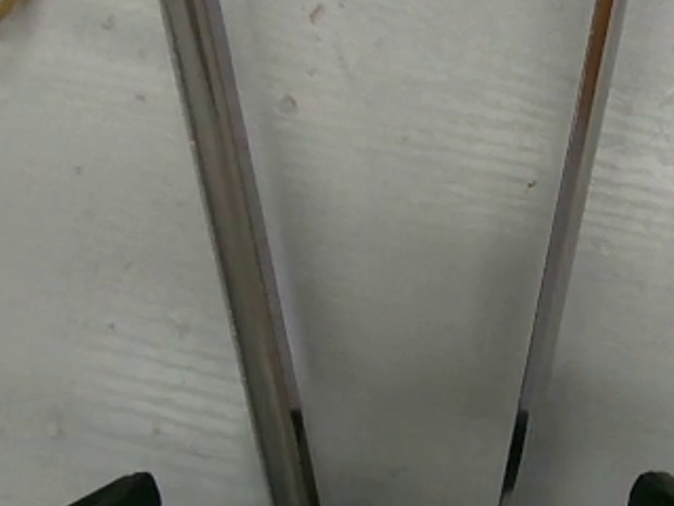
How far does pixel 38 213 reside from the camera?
187mm

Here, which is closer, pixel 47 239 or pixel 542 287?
pixel 542 287

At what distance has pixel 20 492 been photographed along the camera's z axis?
0.621 feet

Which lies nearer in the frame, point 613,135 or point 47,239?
point 613,135

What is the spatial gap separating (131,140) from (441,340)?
0.255 feet

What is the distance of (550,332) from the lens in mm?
166

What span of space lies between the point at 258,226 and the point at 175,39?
0.137 ft

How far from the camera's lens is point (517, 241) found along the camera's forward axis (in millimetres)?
167

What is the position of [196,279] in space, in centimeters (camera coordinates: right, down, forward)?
(-3.0, 0.6, 18.0)

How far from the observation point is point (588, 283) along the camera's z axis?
0.164 meters

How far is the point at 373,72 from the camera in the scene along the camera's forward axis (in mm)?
173

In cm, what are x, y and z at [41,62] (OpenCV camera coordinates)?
(-6.2, -4.0, 18.7)

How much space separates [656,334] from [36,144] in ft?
0.447

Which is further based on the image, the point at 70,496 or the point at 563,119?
the point at 70,496

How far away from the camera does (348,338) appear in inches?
6.85

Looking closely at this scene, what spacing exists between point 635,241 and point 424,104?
5.0 centimetres

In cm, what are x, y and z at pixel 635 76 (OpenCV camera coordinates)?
(5.8, -3.4, 16.3)

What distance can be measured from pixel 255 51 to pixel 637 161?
80 mm

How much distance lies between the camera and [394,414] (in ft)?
0.565

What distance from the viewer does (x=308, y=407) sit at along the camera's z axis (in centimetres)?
17.6
